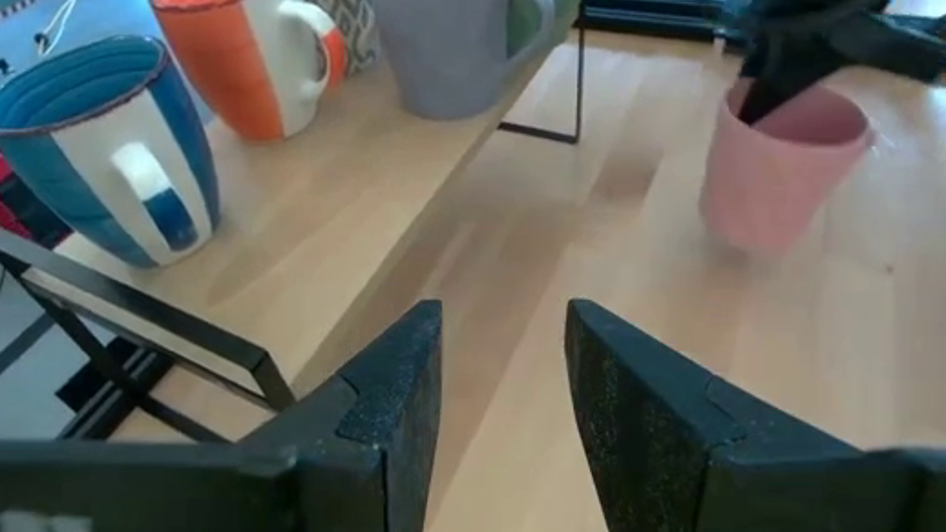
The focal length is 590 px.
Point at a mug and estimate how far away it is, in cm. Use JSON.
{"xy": [90, 121], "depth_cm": 25.5}
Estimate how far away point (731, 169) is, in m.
0.401
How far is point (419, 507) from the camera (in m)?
0.080
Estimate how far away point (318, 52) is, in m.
0.369
